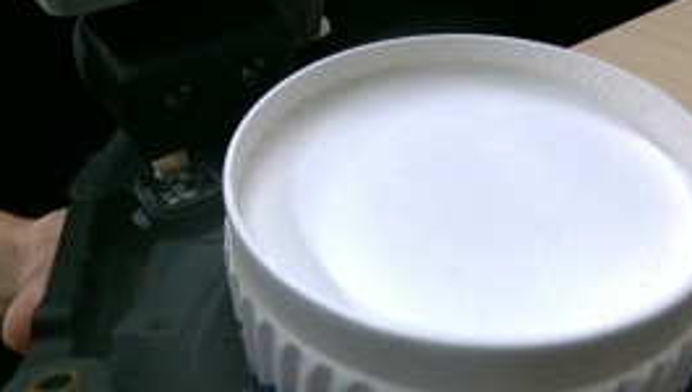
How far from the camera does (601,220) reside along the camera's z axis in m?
0.062

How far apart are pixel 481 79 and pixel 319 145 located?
27 mm

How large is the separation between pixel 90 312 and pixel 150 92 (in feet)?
0.163

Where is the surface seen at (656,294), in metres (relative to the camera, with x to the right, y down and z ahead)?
(0.032, 0.010, 0.054)

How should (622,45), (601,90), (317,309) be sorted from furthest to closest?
(622,45)
(601,90)
(317,309)

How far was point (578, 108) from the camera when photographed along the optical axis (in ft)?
0.252

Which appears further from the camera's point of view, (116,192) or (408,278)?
(116,192)

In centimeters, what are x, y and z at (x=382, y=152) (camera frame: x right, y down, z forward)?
(0.5, -0.5, 7.2)

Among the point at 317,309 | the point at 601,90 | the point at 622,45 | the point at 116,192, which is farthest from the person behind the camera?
the point at 622,45

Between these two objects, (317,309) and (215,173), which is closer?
(317,309)

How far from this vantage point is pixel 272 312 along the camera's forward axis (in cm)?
6.2

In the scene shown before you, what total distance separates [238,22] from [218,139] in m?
0.032

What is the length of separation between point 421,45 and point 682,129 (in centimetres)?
3.7

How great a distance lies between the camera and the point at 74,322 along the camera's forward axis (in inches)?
3.83

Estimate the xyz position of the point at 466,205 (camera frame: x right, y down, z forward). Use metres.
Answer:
(0.014, 0.001, 0.065)

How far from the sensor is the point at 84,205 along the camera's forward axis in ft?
0.433

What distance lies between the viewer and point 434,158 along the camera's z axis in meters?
0.071

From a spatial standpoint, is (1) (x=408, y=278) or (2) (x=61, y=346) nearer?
(1) (x=408, y=278)

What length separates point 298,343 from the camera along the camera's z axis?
2.35 inches

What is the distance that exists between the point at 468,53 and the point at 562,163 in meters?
0.023

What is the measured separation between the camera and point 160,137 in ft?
0.475

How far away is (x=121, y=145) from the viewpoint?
0.158 metres
